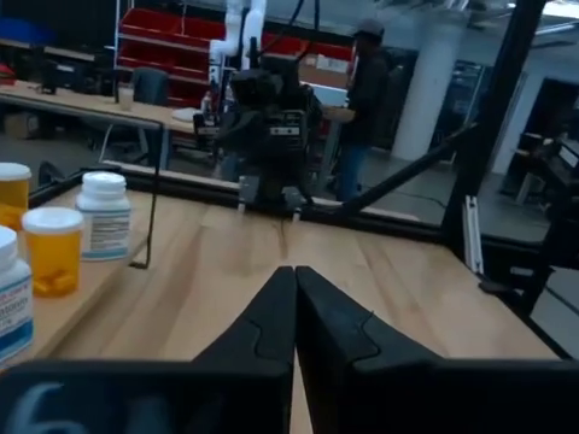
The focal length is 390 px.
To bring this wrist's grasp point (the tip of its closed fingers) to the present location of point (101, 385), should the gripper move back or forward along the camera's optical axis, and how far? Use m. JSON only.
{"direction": "back", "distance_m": 0.077}

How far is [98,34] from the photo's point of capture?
3.654 m

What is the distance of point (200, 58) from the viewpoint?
12.518 feet

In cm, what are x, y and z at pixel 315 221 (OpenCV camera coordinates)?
(5.0, 0.9, 77.8)

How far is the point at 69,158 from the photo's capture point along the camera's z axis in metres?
3.317

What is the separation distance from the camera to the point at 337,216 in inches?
30.50

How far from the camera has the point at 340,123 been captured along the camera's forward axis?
8.038 feet

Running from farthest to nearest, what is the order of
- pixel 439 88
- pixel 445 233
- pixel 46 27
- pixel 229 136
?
pixel 439 88 > pixel 46 27 > pixel 445 233 > pixel 229 136

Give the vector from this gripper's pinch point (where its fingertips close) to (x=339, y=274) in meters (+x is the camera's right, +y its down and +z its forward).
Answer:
(0.070, 0.064, 0.470)

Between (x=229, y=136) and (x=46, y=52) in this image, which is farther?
(x=46, y=52)

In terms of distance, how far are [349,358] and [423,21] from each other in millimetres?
5154

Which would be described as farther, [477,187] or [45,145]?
[45,145]

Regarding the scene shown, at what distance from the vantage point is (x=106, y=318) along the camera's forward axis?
37.2cm

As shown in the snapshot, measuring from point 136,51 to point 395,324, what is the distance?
158.95 inches

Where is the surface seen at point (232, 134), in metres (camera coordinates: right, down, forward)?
(-0.079, -0.113, 0.534)

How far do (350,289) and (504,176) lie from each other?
462.7 cm

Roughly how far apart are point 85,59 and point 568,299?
12.282 feet

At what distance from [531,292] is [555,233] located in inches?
4.96

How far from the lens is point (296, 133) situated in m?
0.571

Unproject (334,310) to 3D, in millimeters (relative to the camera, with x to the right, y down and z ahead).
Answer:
(9, 19, 79)

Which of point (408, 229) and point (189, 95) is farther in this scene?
point (189, 95)

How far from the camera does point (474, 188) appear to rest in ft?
2.467

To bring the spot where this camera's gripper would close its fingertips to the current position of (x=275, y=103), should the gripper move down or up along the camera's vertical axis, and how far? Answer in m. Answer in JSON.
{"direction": "up", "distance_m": 0.195}

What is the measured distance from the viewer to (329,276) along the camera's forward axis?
1.852 ft

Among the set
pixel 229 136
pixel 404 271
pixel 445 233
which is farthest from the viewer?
pixel 445 233

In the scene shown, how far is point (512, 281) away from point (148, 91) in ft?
10.107

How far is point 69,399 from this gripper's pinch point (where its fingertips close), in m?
0.080
